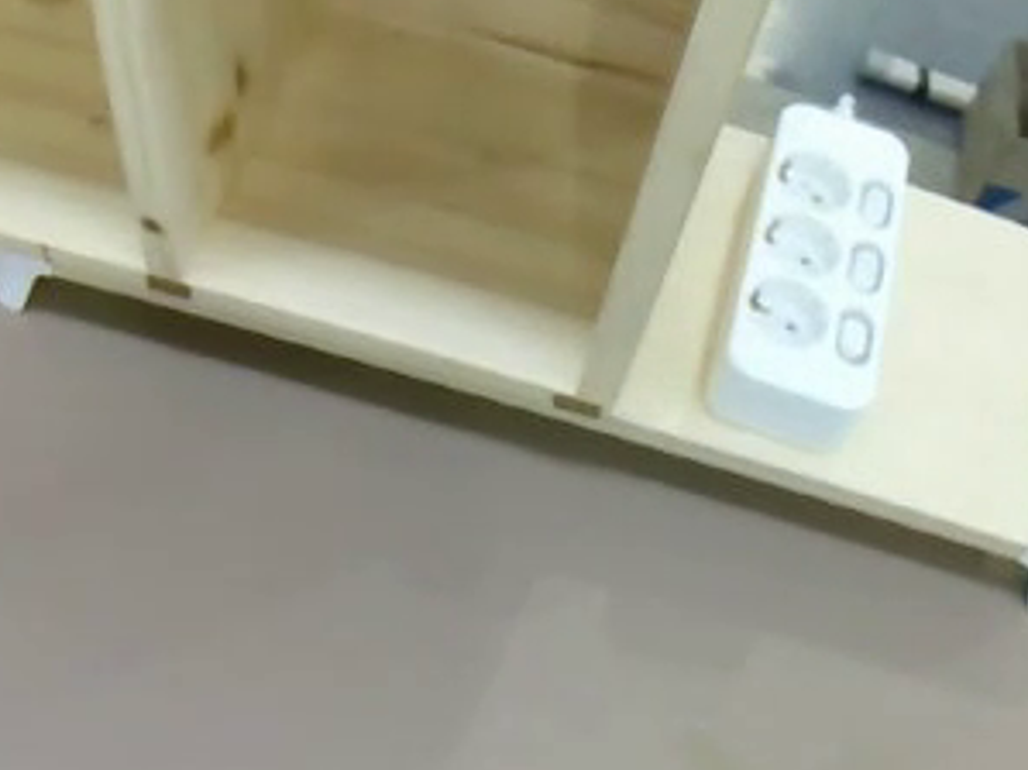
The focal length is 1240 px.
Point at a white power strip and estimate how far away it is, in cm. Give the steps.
Position in the image: (802, 335)
Endpoints: (748, 251), (891, 288)
Size in the image = sqrt((891 - 748)^2 + (288 - 251)^2) = 148 px
Actual size ≈ 7.0 cm
Distance from the camera = focal length * actual size / size in the image = 1240 * 7.0 / 148 = 58.6 cm
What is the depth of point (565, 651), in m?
0.557
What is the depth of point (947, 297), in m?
0.617
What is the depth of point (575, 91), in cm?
59.4
